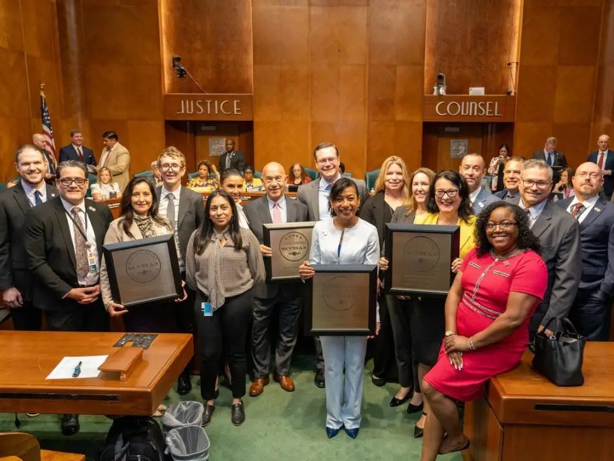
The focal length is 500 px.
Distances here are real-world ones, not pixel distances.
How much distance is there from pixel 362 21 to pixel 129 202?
8586mm

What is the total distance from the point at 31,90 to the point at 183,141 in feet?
10.6

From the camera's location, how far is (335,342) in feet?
10.2

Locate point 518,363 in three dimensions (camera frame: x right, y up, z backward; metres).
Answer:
(1.09, -0.69, -2.56)

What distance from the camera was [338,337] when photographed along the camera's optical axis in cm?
312

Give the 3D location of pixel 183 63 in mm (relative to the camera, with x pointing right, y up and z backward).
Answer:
(-2865, 3898, -11789)

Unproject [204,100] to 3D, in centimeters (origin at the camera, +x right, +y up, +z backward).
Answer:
(-226, 287, -1115)

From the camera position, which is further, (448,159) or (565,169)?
(448,159)

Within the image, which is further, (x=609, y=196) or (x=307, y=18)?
(x=307, y=18)

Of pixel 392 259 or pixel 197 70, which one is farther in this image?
pixel 197 70

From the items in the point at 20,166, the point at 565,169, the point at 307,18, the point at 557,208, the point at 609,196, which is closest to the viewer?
the point at 557,208

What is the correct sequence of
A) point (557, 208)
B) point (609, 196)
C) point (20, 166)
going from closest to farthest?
1. point (557, 208)
2. point (20, 166)
3. point (609, 196)

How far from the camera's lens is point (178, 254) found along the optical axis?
3523 millimetres

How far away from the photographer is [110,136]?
9775mm

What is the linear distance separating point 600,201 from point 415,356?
5.25 ft

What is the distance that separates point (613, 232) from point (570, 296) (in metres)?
0.70

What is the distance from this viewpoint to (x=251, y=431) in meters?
3.35

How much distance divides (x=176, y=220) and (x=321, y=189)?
1.13 metres

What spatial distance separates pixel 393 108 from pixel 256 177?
3471mm

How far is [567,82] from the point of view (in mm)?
10643

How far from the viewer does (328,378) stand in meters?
3.18

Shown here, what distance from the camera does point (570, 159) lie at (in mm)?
10933

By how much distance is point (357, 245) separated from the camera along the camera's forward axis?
3049 millimetres
